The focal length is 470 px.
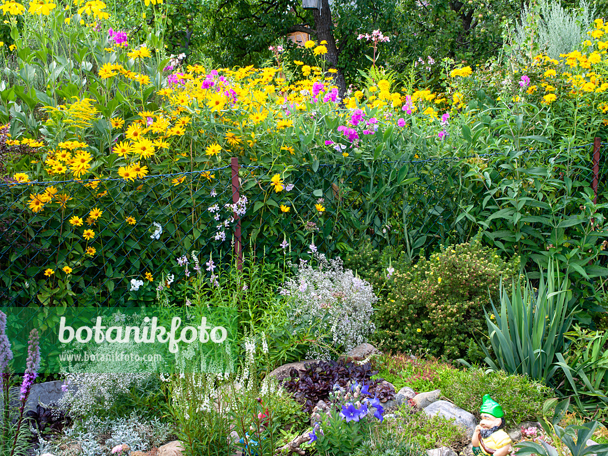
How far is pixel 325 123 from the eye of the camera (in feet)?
11.7

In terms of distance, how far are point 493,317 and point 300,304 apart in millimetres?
1268

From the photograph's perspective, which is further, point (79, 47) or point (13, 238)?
point (79, 47)

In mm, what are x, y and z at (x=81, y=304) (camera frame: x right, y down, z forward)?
(-1466, 502, 3102)

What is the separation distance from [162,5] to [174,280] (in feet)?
22.5

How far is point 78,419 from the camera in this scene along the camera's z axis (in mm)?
2613

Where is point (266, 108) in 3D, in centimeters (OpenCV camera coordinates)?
(-28, -91, 360)

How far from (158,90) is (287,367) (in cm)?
226

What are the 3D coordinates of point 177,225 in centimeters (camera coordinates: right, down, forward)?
(-87, -2, 326)

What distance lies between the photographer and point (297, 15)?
10977 millimetres

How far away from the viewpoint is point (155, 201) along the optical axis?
3.24m

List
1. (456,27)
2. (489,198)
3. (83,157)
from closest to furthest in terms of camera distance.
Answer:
(83,157) < (489,198) < (456,27)

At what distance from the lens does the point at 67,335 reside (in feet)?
9.90

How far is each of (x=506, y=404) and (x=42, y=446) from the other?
235cm

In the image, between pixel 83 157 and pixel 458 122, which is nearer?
pixel 83 157

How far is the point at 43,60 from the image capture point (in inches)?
139

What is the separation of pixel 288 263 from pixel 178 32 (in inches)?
397

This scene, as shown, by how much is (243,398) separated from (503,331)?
1.56 metres

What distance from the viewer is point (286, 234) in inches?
137

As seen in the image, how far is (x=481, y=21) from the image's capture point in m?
10.1

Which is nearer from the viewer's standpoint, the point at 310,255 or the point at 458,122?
the point at 310,255

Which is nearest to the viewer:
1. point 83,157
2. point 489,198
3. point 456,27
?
point 83,157

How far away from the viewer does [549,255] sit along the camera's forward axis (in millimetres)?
3387
